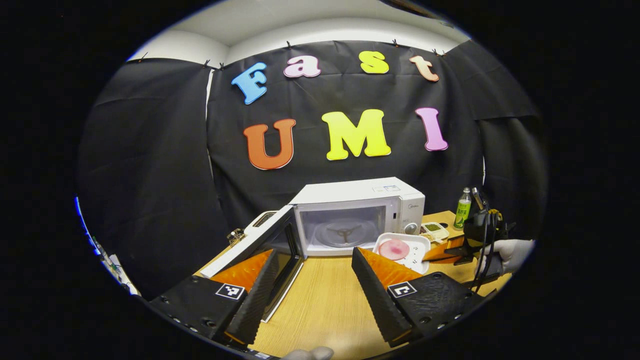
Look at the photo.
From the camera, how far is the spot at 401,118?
72 centimeters
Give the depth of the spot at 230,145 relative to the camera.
80 centimeters
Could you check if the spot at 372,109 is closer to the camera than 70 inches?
yes
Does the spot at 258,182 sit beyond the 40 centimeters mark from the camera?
yes
